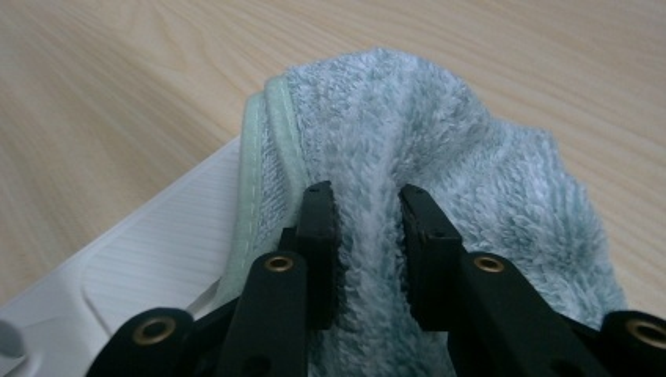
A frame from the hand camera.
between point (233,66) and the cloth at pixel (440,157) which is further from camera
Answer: The farther one is point (233,66).
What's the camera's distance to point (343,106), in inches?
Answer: That's 4.9 in.
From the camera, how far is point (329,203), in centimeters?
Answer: Around 9.0 cm.
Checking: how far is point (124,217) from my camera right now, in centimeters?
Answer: The camera is 13.7 cm from point (124,217).
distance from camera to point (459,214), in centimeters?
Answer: I'd say 11.1 cm.
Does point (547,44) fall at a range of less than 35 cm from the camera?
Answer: Yes.
